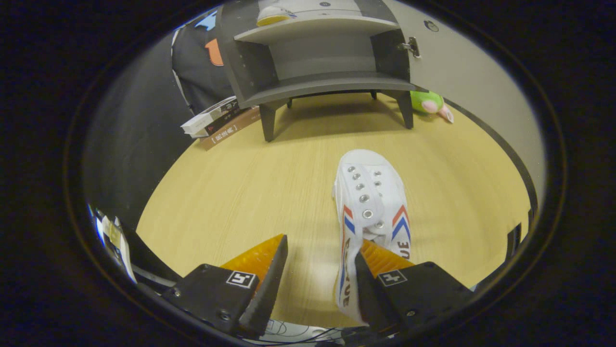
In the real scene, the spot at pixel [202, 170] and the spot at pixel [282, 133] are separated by 0.244 m, point to point.
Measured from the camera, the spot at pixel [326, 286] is 0.120 m away.
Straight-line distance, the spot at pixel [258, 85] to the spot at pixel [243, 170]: 0.249 m.
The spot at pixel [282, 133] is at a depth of 0.390 m.
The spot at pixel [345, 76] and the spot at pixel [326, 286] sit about 0.463 m from each other.
